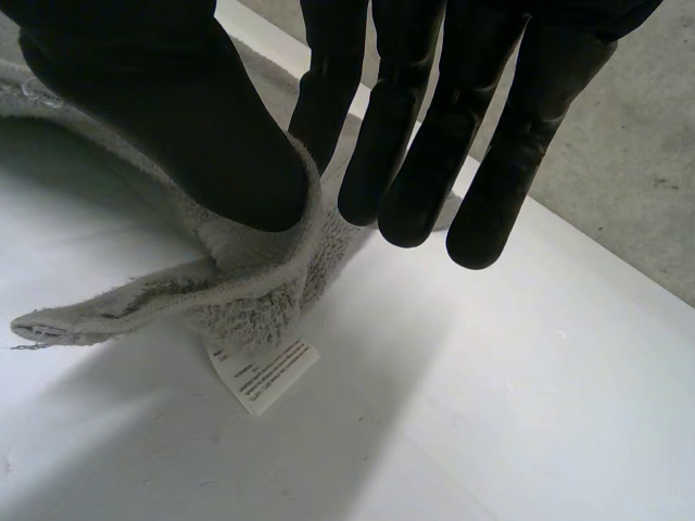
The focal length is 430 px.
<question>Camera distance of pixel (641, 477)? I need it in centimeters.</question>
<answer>22.4 cm</answer>
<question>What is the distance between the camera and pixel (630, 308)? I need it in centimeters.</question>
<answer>42.8 cm</answer>
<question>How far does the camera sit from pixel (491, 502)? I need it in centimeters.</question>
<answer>16.8 cm</answer>
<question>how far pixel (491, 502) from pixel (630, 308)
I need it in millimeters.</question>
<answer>350 mm</answer>
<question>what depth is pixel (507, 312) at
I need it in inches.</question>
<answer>11.6 in</answer>
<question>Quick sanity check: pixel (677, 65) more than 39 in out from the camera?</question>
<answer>no</answer>
